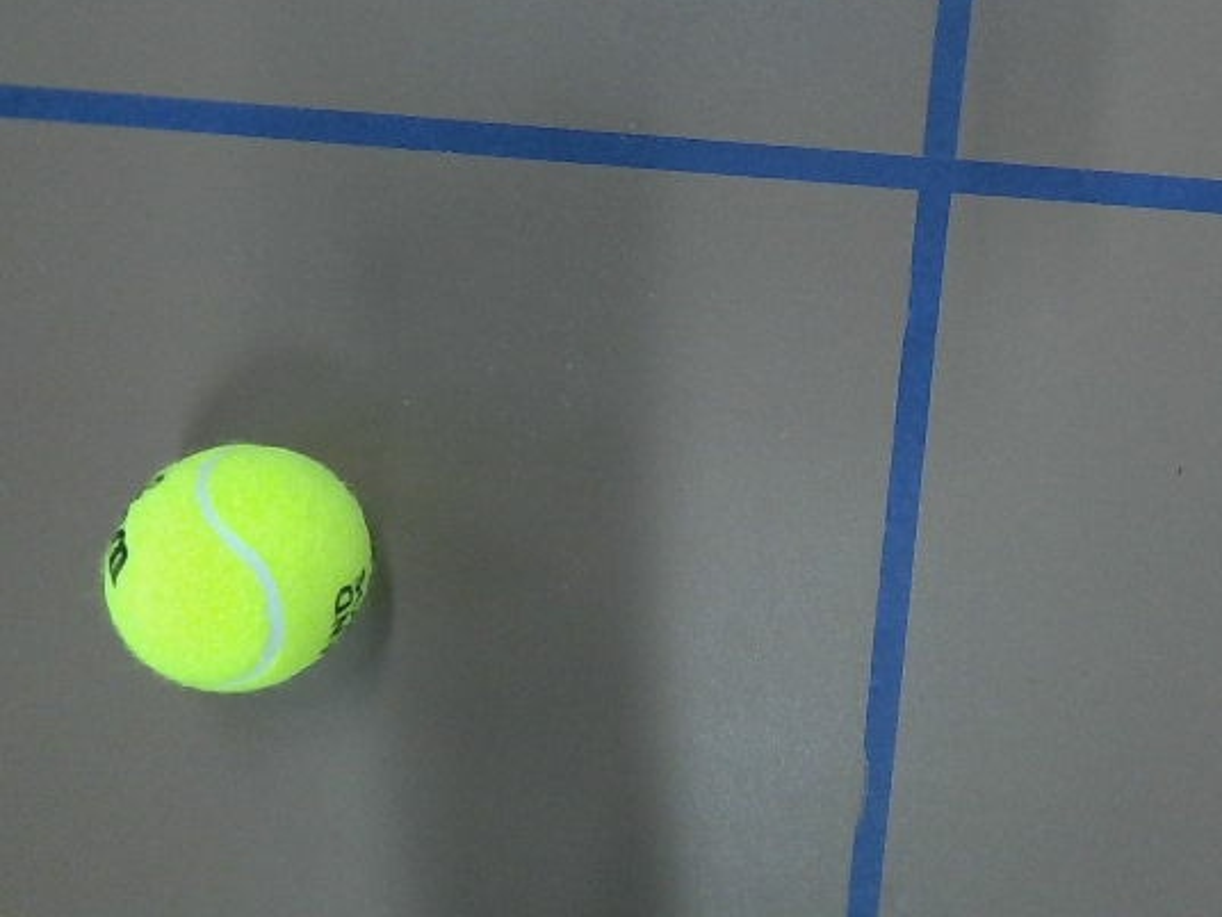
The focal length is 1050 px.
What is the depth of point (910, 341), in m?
0.326
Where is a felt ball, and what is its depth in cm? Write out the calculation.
Location: (238, 564)
Edge pixels: (152, 481), (324, 654)
Size in the image = sqrt((324 - 152)^2 + (654 - 481)^2) = 244 px
Real size: about 6.5 cm
Distance from the camera = focal length * real size / size in the image = 1050 * 6.5 / 244 = 28.0 cm
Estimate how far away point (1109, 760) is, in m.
0.336
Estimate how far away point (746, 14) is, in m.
0.318
